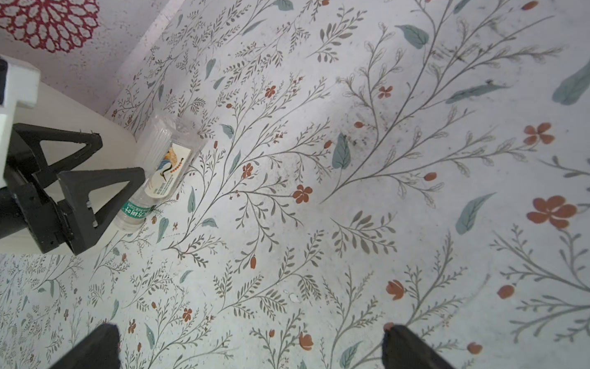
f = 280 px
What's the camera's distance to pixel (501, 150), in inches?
8.1 in.
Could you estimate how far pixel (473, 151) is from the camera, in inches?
8.3 in.
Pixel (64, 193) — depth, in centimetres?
19.4 cm.
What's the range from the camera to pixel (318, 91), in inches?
11.3 in.
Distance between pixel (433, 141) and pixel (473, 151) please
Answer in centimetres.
2.5 cm.
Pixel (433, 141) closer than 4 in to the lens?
Nope.
